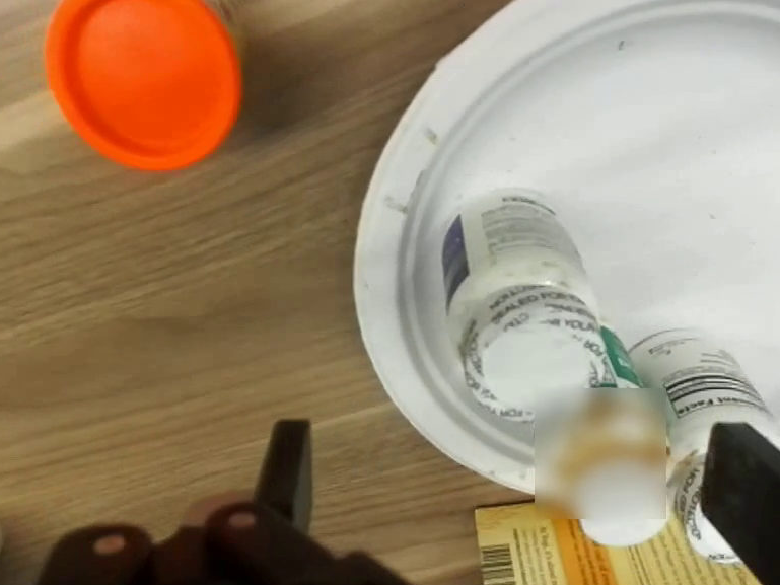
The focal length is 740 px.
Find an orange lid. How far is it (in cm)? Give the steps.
Pixel: (144, 60)
Edges: (48, 72), (240, 72)
Span in the image = 240 − 48 = 192 px
Physical span ≈ 5.0 cm
Distance from the camera = focal length × physical span ÷ span in the image = 740 × 5.0 ÷ 192 = 19.3 cm
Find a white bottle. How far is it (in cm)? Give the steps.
Pixel: (532, 337)
Edges: (453, 341), (588, 279)
Span in the image = √((588 − 453)² + (341 − 279)²) = 149 px
Physical span ≈ 4.3 cm
Distance from the camera = focal length × physical span ÷ span in the image = 740 × 4.3 ÷ 149 = 21.4 cm
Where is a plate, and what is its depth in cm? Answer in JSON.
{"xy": [753, 121], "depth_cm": 25.0}
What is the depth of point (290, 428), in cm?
14.9
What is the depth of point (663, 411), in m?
0.26
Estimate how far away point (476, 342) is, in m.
0.21
